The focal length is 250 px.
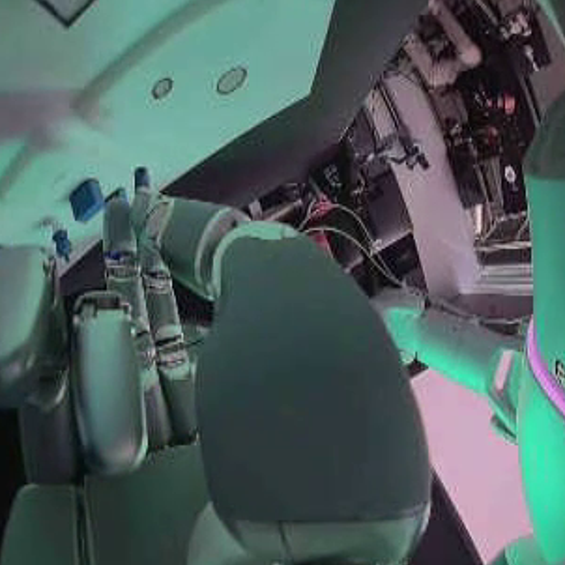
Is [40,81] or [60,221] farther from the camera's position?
[60,221]

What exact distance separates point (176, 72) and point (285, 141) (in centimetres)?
26.3

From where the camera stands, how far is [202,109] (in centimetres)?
15.9

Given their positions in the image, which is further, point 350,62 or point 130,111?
point 350,62

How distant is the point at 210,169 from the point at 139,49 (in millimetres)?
202

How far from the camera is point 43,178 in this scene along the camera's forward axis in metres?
0.10

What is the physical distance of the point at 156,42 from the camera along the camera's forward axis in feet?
0.28

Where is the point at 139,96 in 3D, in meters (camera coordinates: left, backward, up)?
(0.072, -0.107, 0.084)

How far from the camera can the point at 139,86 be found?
0.333 feet

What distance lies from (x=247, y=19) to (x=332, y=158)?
0.57m

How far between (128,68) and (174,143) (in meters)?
0.09

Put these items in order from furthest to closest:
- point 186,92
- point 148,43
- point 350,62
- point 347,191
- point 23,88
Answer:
point 347,191, point 350,62, point 186,92, point 148,43, point 23,88

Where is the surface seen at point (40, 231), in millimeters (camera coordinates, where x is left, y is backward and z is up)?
(190, -136, 37)

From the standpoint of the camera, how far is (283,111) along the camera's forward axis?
0.833 ft

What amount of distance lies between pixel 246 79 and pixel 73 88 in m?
0.12

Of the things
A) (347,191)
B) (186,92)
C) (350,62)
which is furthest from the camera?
(347,191)

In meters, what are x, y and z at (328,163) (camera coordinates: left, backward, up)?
(-0.133, -0.668, 0.255)

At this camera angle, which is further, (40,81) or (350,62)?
(350,62)

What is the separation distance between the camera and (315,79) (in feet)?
0.74

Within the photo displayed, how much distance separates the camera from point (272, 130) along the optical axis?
0.941 ft

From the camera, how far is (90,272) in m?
0.34

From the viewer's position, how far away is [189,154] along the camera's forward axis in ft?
0.70

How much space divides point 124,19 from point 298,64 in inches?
5.96
